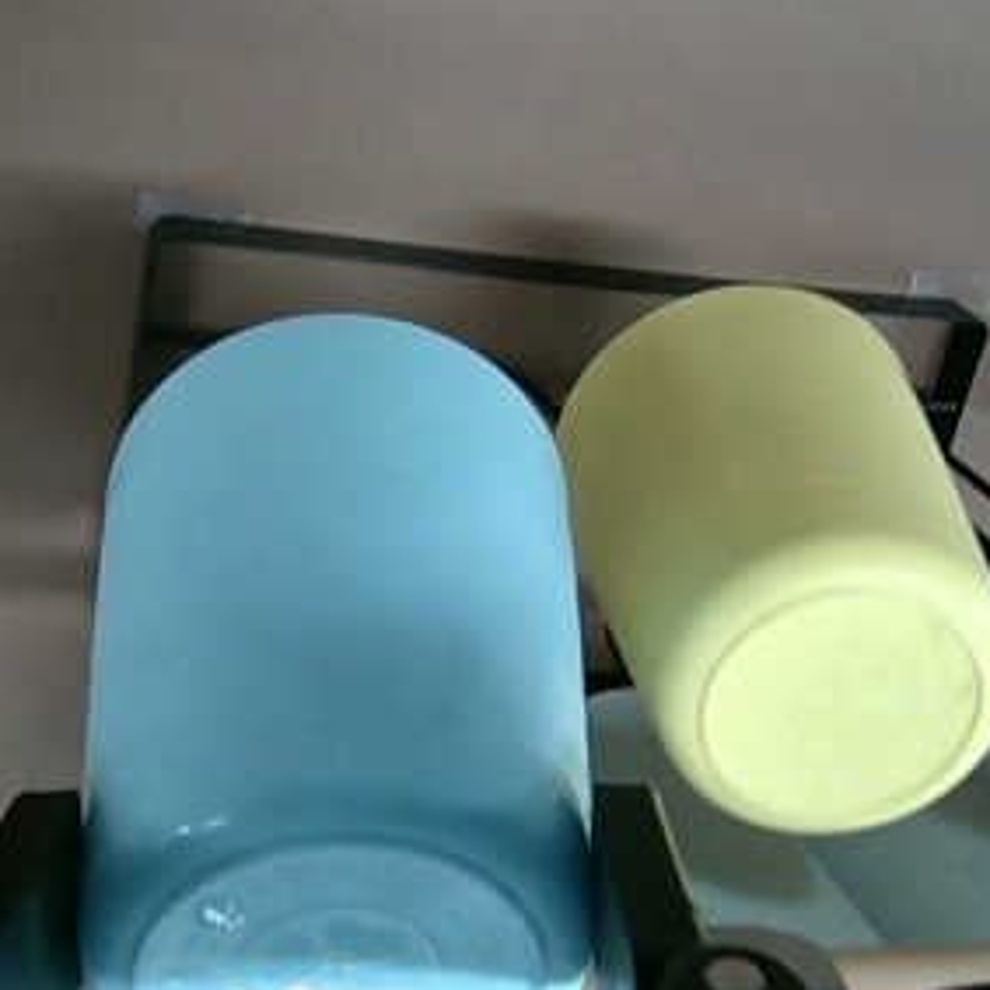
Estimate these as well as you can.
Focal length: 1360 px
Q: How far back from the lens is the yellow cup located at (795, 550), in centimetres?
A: ~20.6 cm
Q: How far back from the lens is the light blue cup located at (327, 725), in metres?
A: ~0.139 m
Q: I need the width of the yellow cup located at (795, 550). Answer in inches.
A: ~2.4 in
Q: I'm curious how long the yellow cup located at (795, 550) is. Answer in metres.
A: ~0.103 m
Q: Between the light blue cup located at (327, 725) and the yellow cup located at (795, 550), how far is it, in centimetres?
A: ~9.5 cm
